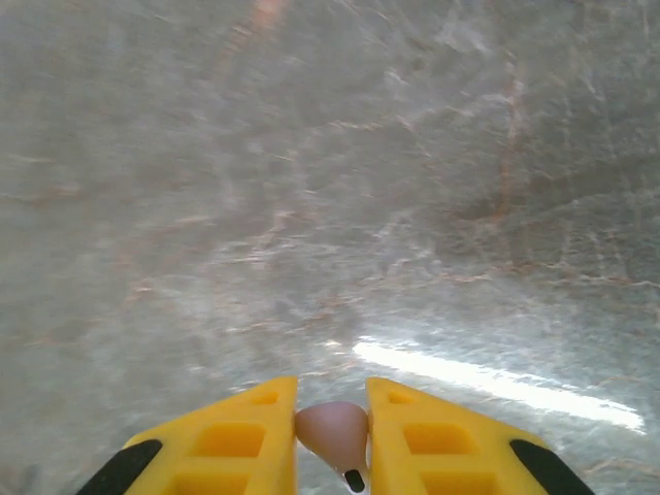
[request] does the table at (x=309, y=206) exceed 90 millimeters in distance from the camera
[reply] Yes
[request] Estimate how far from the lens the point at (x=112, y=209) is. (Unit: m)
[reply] 0.203 meters
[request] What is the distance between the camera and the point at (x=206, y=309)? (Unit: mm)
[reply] 186 millimeters
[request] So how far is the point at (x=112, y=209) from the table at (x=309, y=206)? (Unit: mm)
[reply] 119 millimeters
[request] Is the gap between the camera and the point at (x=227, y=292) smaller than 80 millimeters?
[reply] No
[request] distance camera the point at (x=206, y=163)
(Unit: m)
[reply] 0.165 meters
